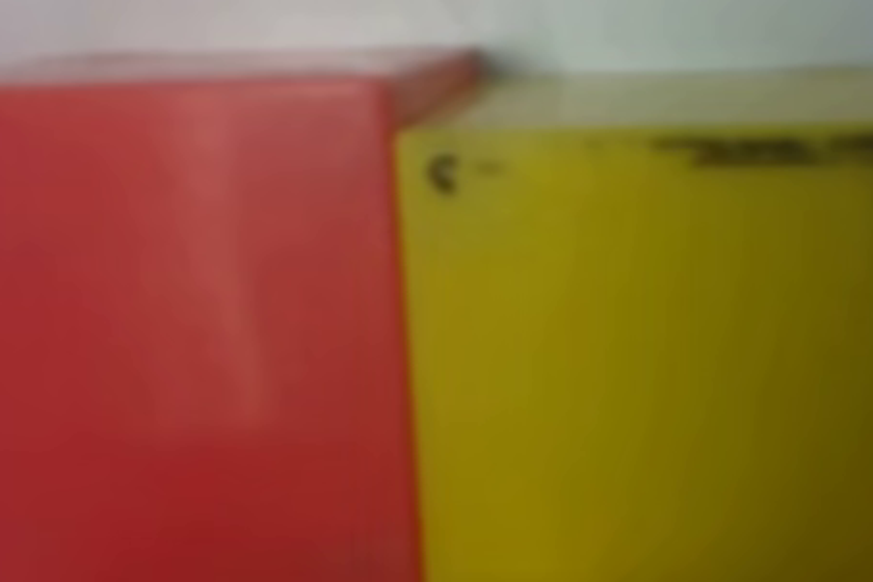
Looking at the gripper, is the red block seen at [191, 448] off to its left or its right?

Should be left.

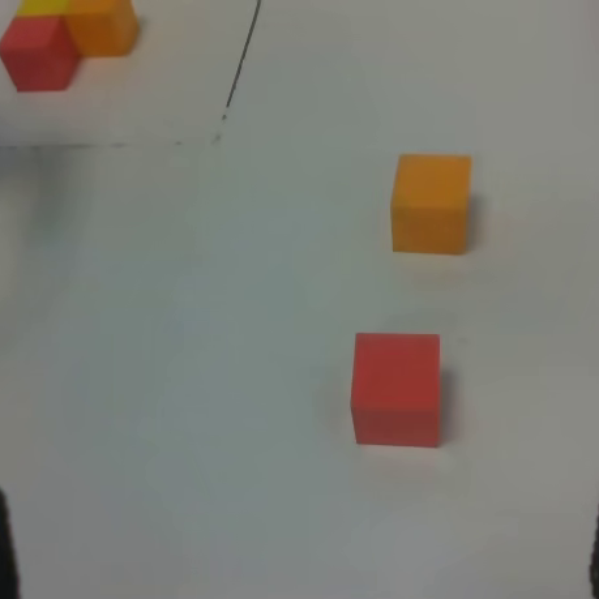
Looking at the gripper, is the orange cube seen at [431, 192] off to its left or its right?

Should be right.

